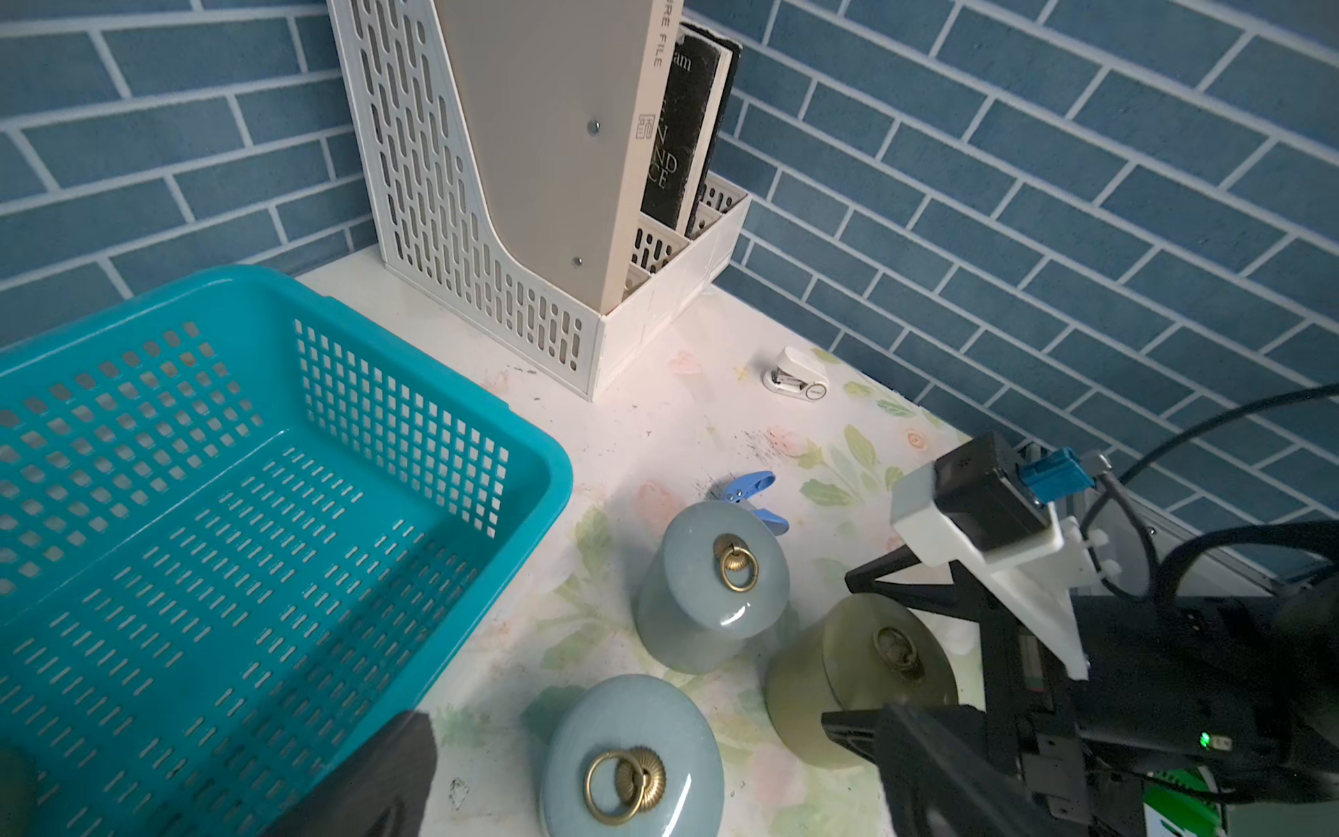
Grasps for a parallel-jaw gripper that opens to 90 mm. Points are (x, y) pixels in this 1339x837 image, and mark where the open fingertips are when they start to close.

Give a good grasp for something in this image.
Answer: [[661, 525], [776, 629]]

